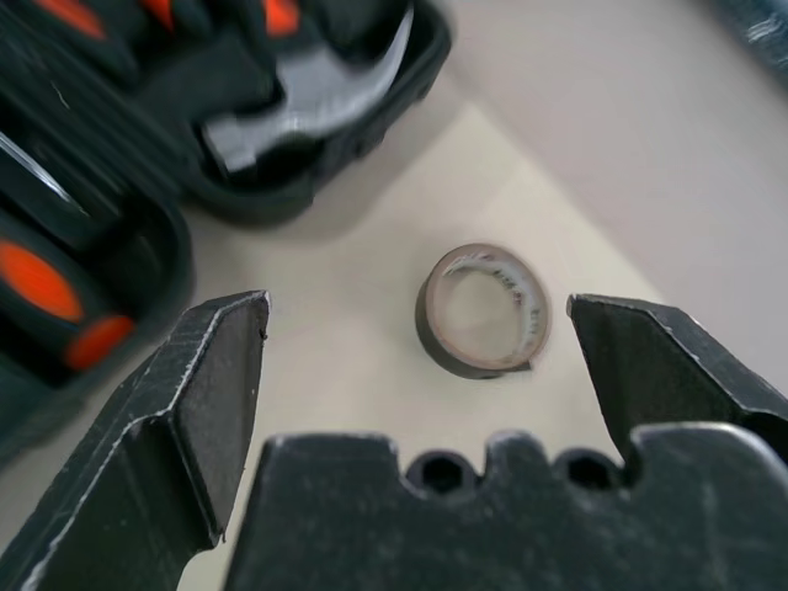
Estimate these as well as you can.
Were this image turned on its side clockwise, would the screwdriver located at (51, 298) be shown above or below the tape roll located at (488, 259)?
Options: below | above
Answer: above
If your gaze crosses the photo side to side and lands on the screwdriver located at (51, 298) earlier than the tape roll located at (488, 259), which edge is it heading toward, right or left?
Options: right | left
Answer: right
